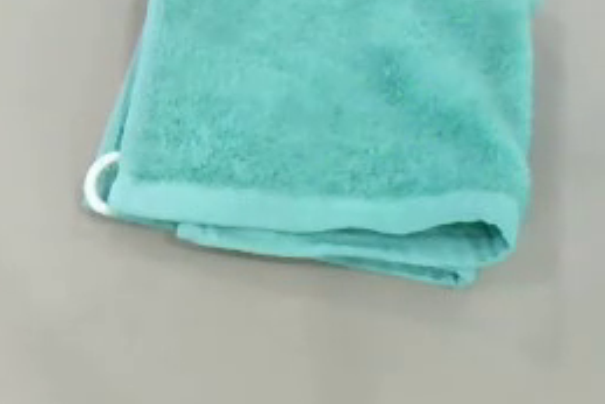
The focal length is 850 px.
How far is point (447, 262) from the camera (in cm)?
38.2
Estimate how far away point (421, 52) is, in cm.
40.5
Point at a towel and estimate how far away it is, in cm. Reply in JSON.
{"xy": [321, 103], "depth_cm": 39.7}
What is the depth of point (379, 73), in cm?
40.2
